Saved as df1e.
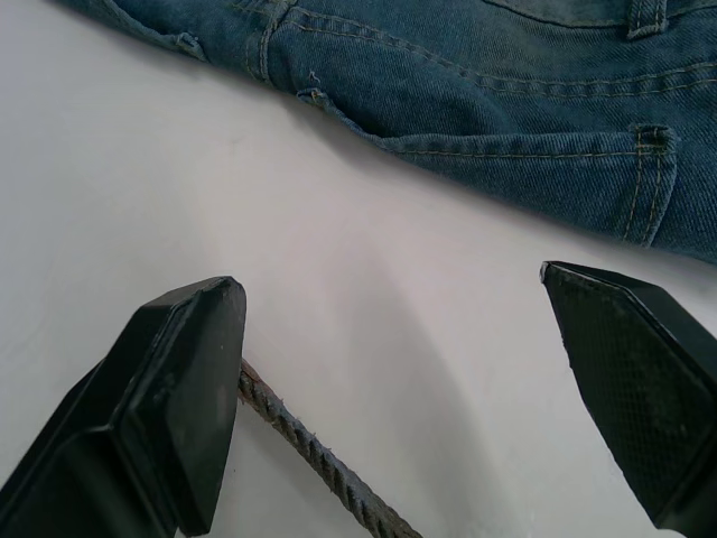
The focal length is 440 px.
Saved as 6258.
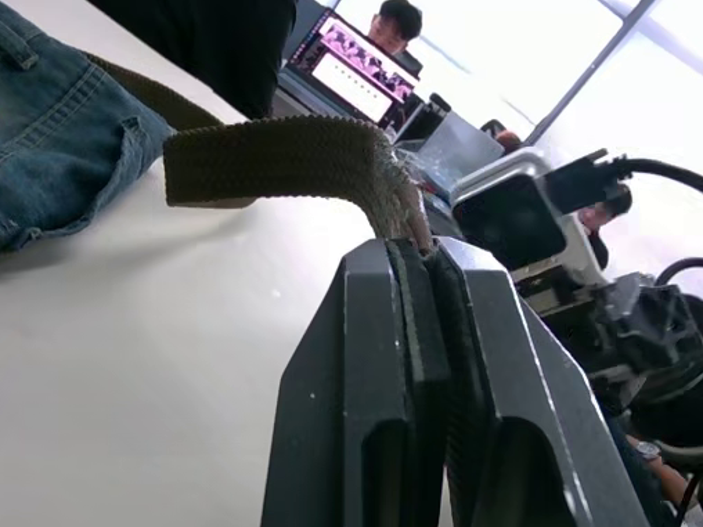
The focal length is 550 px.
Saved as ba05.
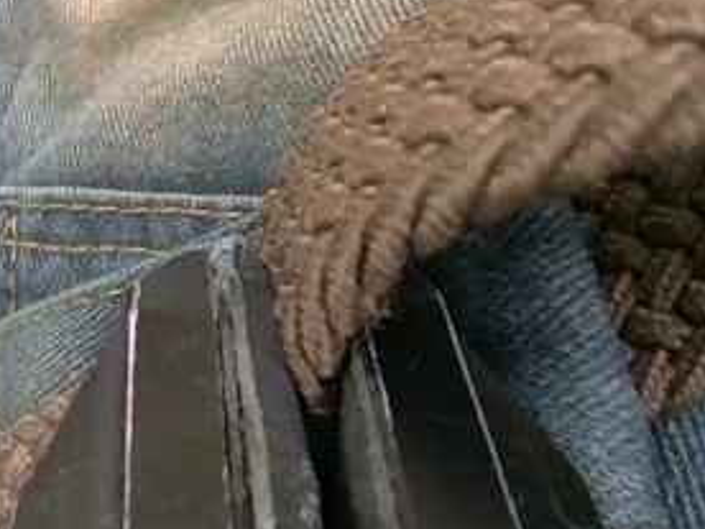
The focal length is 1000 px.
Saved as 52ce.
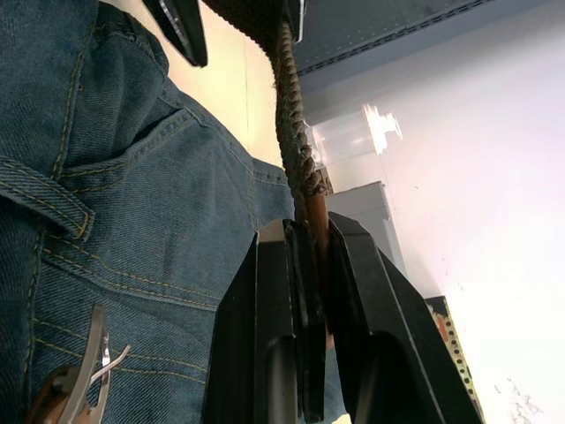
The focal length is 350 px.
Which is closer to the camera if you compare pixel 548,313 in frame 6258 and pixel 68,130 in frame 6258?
Of pixel 548,313 in frame 6258 and pixel 68,130 in frame 6258, nearest the camera position is pixel 548,313 in frame 6258.
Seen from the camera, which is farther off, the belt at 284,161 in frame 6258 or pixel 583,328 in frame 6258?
Between the belt at 284,161 in frame 6258 and pixel 583,328 in frame 6258, the object deeper in the scene is pixel 583,328 in frame 6258.
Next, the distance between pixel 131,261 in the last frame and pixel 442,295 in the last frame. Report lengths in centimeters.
The distance separating pixel 131,261 in the last frame and pixel 442,295 in the last frame is roughly 58.9 cm.
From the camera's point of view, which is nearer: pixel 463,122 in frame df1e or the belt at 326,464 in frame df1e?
Weighing pixel 463,122 in frame df1e against the belt at 326,464 in frame df1e for camera distance, the nearer is the belt at 326,464 in frame df1e.
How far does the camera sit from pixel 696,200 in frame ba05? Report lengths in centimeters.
Judging by eye, pixel 696,200 in frame ba05 is 8.3 cm from the camera.
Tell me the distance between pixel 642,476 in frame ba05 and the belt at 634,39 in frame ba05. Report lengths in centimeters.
Pixel 642,476 in frame ba05 and the belt at 634,39 in frame ba05 sit about 3.5 cm from each other.
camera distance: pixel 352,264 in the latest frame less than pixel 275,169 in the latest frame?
yep
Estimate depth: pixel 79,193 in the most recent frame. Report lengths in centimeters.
Looking through the camera, pixel 79,193 in the most recent frame is about 14.0 cm away.
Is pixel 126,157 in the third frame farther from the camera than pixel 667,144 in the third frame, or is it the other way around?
When pixel 126,157 in the third frame and pixel 667,144 in the third frame are compared by camera distance, the farther is pixel 126,157 in the third frame.
